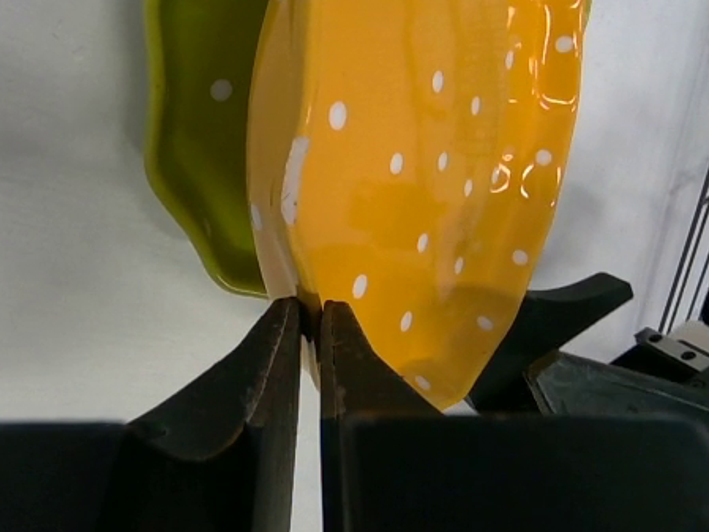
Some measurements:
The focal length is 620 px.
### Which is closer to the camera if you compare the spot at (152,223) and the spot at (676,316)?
The spot at (152,223).

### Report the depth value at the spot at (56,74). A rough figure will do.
167 mm.

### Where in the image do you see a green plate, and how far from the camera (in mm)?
(209,59), 186 mm

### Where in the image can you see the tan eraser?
Not in the image.

